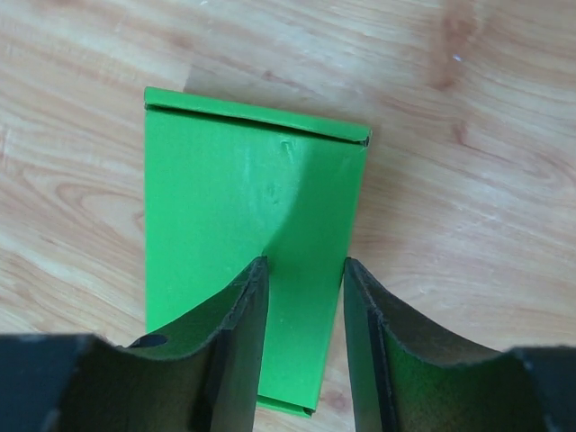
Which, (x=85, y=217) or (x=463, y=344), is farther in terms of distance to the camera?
(x=85, y=217)

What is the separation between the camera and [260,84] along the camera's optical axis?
155 millimetres

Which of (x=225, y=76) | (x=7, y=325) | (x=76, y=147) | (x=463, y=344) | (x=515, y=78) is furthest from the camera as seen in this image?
(x=7, y=325)

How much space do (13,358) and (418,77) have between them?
0.143m

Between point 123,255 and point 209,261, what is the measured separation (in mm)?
66

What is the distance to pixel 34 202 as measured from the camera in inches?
7.84

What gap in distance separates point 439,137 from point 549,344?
0.102m

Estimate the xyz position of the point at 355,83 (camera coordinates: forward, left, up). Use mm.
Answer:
(147, -26, 50)

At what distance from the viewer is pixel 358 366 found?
10.0 centimetres

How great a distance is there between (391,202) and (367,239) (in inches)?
0.74

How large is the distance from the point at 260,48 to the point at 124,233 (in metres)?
0.108

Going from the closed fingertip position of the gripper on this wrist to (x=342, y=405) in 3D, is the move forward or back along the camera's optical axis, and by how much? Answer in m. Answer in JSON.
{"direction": "forward", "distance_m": 0.046}

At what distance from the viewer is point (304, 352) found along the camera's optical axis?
0.160m

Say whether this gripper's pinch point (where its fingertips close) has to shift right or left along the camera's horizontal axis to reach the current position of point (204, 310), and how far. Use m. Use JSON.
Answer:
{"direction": "left", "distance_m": 0.026}

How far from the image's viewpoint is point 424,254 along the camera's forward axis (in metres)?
0.161

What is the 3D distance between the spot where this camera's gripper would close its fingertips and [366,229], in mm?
33

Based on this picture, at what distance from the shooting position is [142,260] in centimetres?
19.5

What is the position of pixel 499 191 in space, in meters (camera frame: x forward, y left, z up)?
(0.146, -0.082, 0.010)

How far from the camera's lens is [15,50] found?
0.176 metres

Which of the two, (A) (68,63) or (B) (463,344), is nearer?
(B) (463,344)

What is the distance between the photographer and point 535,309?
0.157 metres

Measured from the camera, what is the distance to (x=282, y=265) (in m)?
0.149

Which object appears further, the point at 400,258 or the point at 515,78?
the point at 400,258

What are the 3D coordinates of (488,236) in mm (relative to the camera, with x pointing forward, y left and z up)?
(152, -81, -8)

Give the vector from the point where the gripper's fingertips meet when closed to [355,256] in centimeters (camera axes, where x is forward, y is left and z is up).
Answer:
(1.9, -2.3, 0.1)

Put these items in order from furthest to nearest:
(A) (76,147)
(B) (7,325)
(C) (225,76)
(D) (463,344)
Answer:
1. (B) (7,325)
2. (A) (76,147)
3. (C) (225,76)
4. (D) (463,344)

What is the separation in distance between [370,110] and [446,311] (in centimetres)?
9.3
